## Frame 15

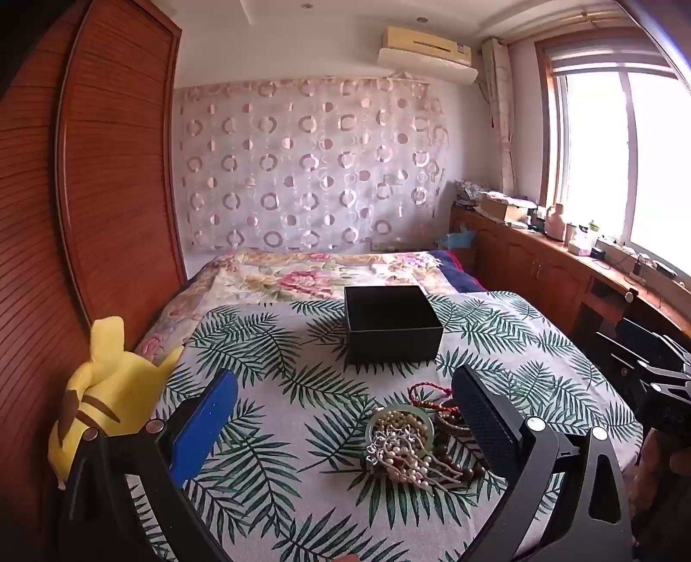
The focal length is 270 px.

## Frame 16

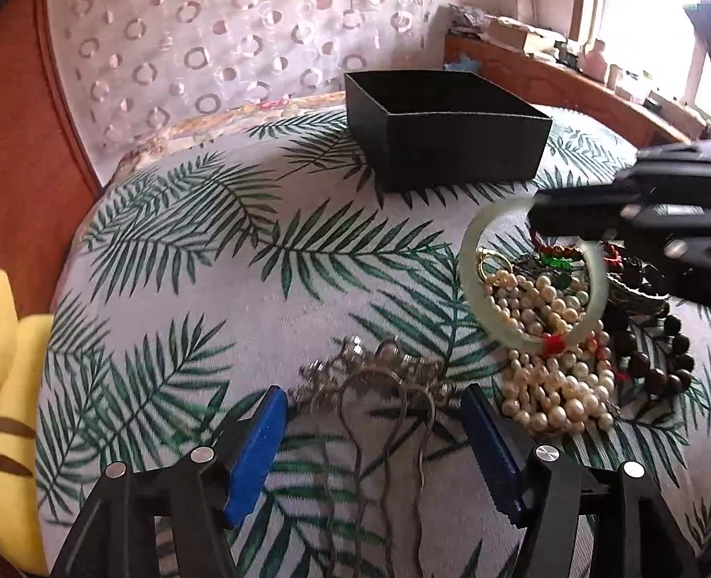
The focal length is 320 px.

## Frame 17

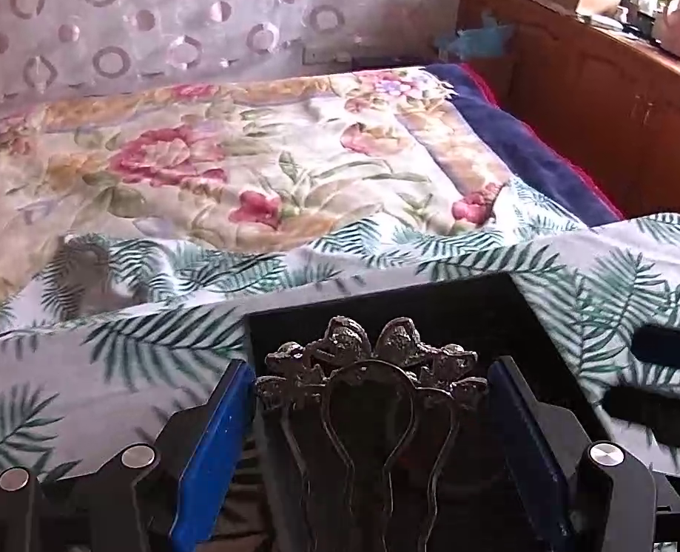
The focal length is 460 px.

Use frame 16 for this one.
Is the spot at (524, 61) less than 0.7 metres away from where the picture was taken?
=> no
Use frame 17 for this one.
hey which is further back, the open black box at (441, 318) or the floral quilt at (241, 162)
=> the floral quilt
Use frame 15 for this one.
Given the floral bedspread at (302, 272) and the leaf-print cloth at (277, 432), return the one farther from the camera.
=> the floral bedspread
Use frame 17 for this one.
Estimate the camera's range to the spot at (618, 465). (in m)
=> 0.07 metres
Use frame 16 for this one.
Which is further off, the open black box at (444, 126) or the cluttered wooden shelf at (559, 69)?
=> the cluttered wooden shelf
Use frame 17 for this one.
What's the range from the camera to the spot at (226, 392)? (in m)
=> 0.10 metres
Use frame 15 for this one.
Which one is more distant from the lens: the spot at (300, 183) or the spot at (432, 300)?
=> the spot at (300, 183)
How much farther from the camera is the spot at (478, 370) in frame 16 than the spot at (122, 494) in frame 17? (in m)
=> 0.06 metres
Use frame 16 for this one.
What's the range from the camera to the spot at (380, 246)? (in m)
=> 0.18 metres
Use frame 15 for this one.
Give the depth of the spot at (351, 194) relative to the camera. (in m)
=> 2.08 metres
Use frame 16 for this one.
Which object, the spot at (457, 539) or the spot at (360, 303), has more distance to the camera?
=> the spot at (360, 303)
